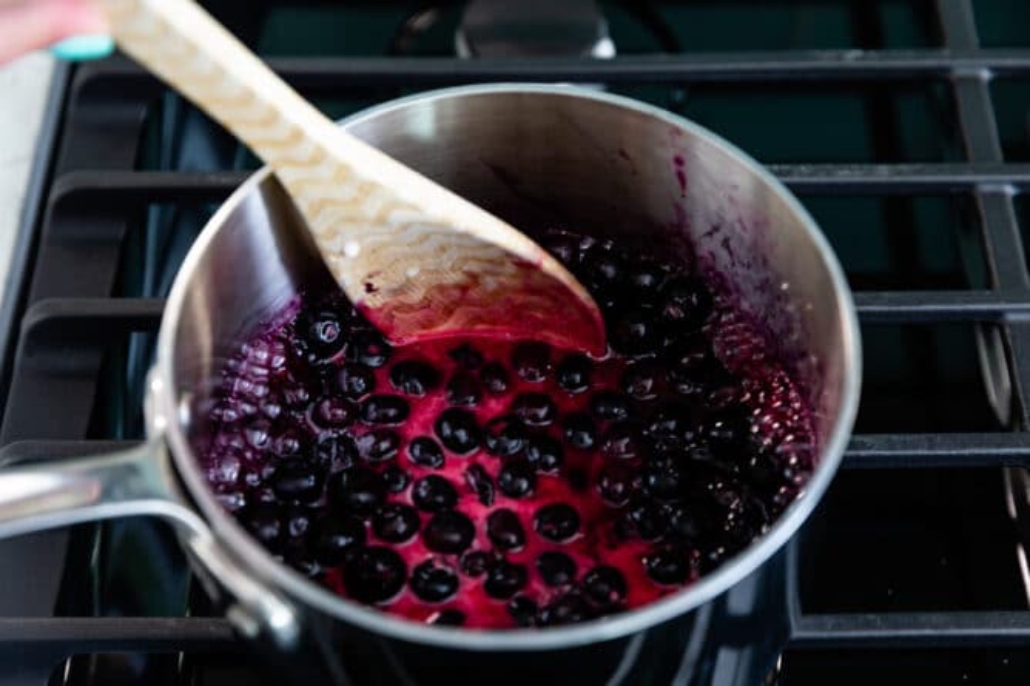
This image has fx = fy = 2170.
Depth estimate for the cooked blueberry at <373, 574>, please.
56.3 centimetres.

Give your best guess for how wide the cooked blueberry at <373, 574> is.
1.4 centimetres.

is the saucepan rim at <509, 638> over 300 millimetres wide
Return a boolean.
False

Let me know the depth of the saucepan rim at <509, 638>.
49.7 centimetres.

